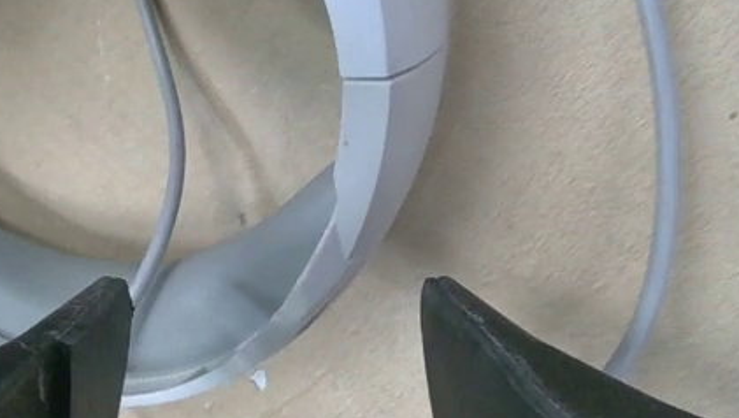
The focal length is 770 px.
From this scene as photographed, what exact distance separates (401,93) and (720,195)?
7.6 cm

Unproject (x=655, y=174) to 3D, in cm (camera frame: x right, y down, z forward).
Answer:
(6.0, -0.7, 17.0)

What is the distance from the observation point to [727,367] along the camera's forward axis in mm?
174

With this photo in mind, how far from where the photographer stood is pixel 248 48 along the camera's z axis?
0.194m

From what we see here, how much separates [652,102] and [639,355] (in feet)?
0.187

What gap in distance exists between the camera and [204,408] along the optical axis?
0.224 meters

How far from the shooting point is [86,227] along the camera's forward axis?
0.224 metres

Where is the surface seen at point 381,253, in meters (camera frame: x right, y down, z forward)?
(0.003, 0.011, 0.195)

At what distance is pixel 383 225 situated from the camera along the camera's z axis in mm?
151

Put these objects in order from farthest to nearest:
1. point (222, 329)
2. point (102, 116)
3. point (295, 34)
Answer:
point (102, 116)
point (295, 34)
point (222, 329)

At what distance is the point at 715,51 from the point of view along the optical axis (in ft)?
0.530

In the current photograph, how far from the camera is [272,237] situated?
0.538 feet

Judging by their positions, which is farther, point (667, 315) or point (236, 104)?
point (236, 104)

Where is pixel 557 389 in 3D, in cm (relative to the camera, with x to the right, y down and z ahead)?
(2.2, 2.1, 9.2)

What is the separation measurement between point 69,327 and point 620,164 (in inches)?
4.73

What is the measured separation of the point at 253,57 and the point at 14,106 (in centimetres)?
8.4

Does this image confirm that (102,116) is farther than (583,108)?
Yes

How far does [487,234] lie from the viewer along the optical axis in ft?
0.607

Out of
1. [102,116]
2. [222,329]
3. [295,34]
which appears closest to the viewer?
[222,329]

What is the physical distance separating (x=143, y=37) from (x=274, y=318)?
0.095m

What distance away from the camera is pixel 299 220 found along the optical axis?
0.528 feet

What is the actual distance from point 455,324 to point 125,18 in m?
0.135

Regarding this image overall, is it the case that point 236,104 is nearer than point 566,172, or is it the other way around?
point 566,172
